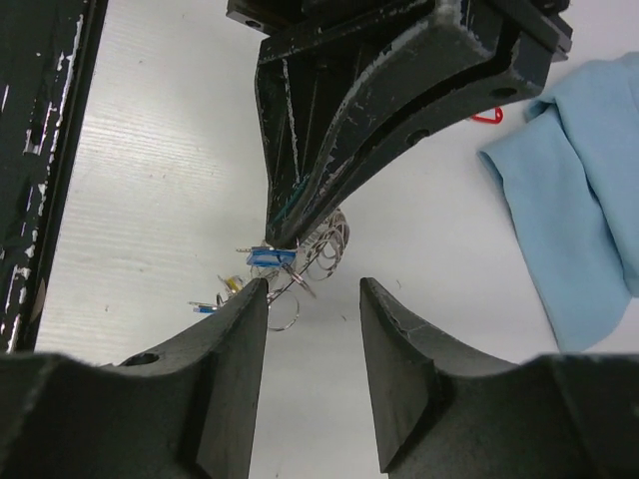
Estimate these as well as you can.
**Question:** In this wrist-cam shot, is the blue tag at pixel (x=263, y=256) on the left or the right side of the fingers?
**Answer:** left

